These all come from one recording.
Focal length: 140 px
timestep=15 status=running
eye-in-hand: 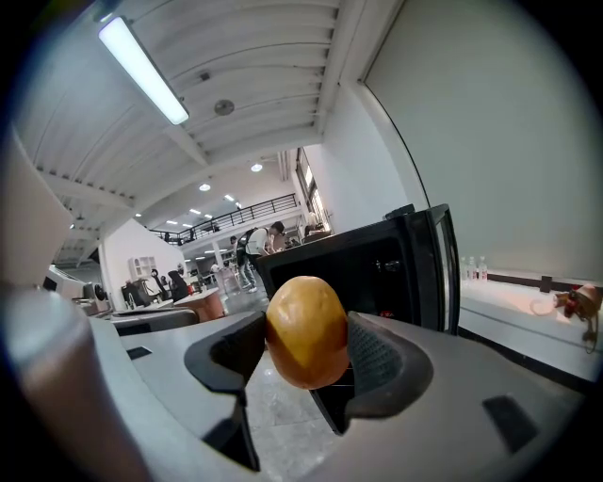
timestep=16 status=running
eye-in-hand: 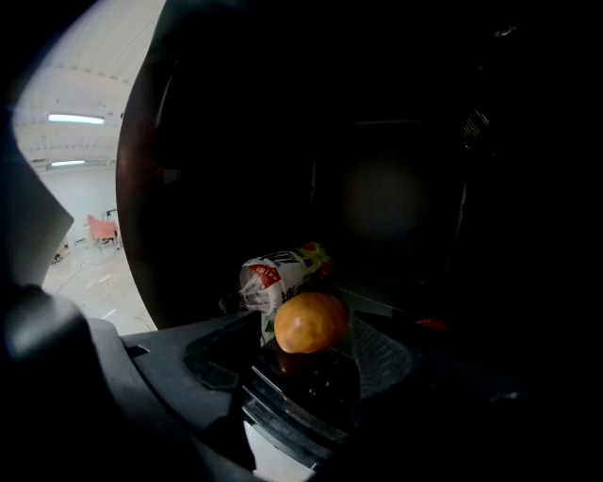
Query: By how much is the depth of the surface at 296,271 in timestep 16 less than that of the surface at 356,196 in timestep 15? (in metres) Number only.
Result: 1.64
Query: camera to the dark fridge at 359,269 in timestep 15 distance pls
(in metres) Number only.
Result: 0.34
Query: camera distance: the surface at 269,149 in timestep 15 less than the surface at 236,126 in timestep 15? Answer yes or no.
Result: no
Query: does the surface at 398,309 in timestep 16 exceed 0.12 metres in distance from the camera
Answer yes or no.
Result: yes
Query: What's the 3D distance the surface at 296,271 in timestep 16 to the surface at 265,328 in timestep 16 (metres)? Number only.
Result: 0.11
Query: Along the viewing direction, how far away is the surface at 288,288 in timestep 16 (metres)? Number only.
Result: 0.20
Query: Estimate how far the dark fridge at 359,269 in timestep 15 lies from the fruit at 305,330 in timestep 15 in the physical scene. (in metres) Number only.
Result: 0.29
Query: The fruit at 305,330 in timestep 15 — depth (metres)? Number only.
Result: 0.08
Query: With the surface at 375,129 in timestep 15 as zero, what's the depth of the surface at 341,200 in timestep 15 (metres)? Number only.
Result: 1.34
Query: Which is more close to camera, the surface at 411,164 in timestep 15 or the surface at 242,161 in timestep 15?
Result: surface at 411,164 in timestep 15
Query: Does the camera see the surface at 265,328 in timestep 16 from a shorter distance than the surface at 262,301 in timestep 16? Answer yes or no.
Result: no
